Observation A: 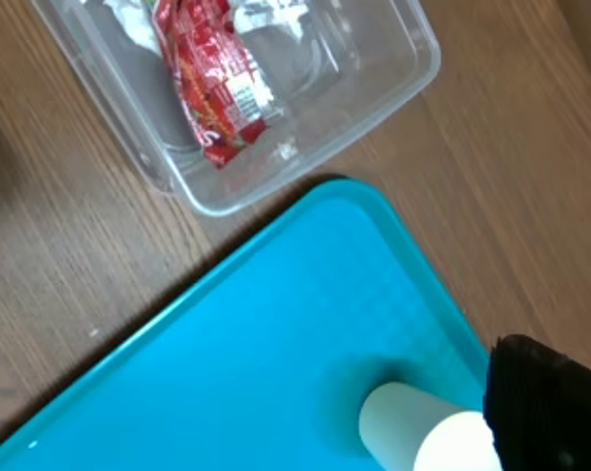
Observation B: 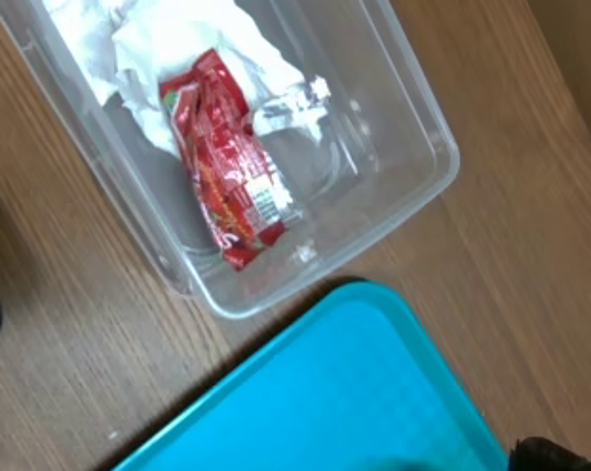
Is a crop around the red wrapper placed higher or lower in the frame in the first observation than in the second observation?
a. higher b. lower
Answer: a. higher
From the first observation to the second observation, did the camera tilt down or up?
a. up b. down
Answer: a. up
